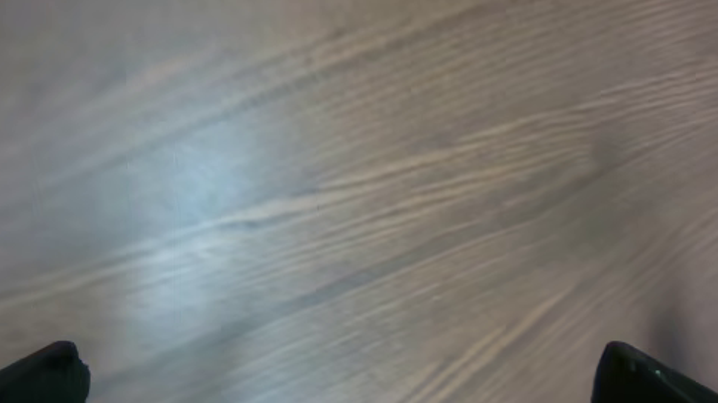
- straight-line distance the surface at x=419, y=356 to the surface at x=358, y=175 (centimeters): 15.0
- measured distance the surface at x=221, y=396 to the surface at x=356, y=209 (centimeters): 16.6
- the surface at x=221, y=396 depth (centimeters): 31.4
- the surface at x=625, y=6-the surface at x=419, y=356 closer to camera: surface at x=419, y=356
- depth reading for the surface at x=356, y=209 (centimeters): 38.0
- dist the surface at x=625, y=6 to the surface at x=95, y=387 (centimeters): 63.8
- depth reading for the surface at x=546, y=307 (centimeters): 44.6
